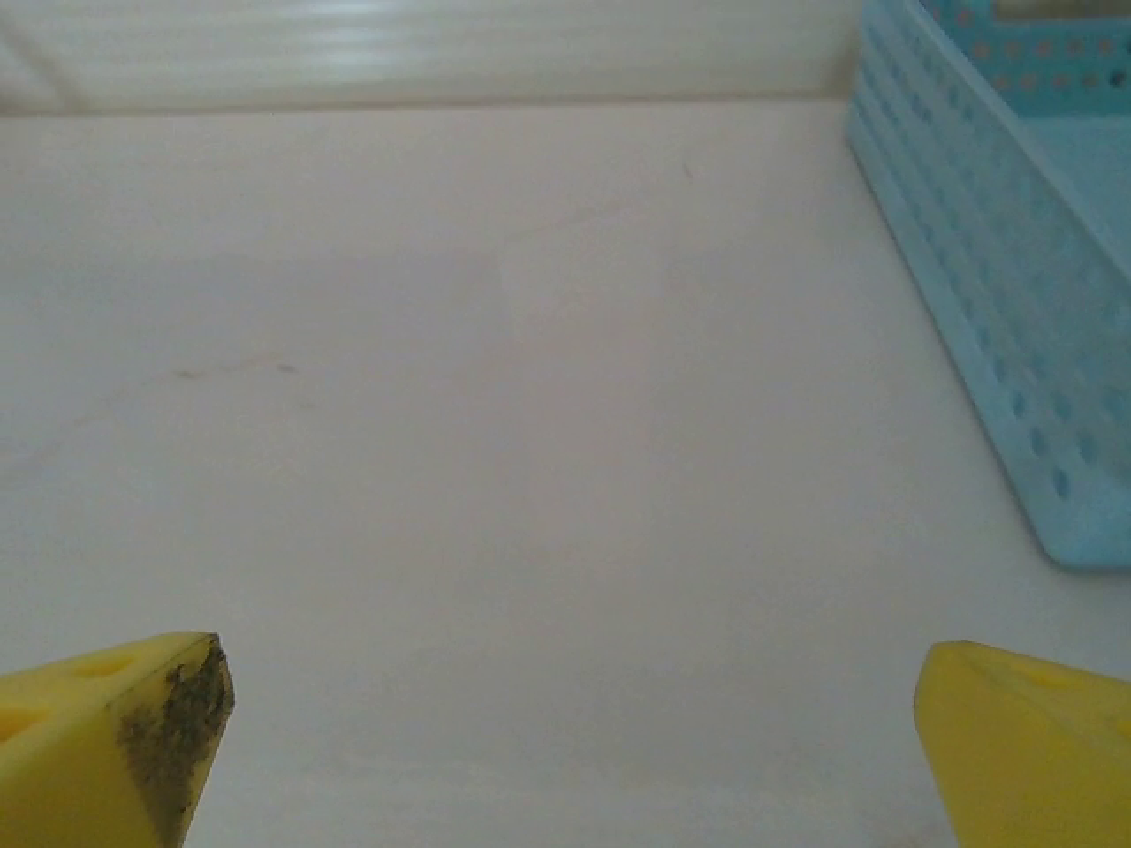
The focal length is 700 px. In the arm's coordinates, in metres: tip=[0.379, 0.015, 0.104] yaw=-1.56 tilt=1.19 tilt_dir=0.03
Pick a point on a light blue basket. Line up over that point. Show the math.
Light blue basket: pixel (992, 124)
Spot straight below the gripper: (586, 823)
Gap right in the image ≈ 0.131 m
Gap up in the image ≈ 0.178 m
Image right, in the arm's axes = (cos(yaw), sin(yaw)) = (cos(-1.56), sin(-1.56)) = (0.011, -1.000)
Image up, in the arm's axes = (-sin(yaw), cos(yaw)) = (1.000, 0.011)
Move = gap right × image right + gap up × image up = 0.131 × (0.011, -1.000) + 0.178 × (1.000, 0.011) = (0.179, -0.129) m
New position = tip + move = (0.379, 0.015) + (0.179, -0.129) = (0.558, -0.114) m
Length of the move = √(0.179² + (-0.129)²) = 0.221 m
Already lined up (within 0.02 m)? 0.221 ≥ 0.02, so no
